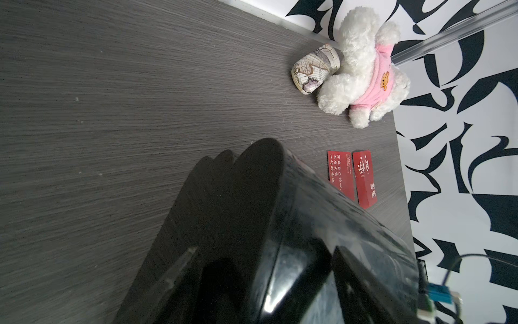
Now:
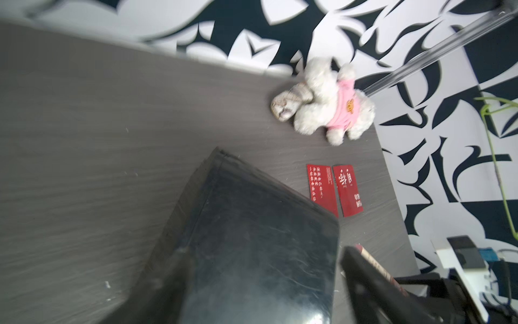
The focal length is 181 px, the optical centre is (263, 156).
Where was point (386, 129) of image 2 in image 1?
[404, 109]
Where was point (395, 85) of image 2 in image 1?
[421, 58]
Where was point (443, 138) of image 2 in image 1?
[467, 125]
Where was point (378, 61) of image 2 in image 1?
[415, 24]
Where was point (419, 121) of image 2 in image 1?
[443, 104]
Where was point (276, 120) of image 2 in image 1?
[298, 93]
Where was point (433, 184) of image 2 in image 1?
[445, 173]
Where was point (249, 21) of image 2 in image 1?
out of view
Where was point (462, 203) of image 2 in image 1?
[473, 195]
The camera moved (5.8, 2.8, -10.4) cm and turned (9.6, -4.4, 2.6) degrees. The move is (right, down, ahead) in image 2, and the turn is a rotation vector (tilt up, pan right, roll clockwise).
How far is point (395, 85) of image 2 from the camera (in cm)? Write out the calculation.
In image 1: (421, 58)
Lens distortion: small, but non-square pixels can throw off triangulation
Depth ~ 75.8 cm
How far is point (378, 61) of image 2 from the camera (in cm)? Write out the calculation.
In image 1: (415, 24)
Lens distortion: small, but non-square pixels can throw off triangulation
Depth ~ 65.3 cm
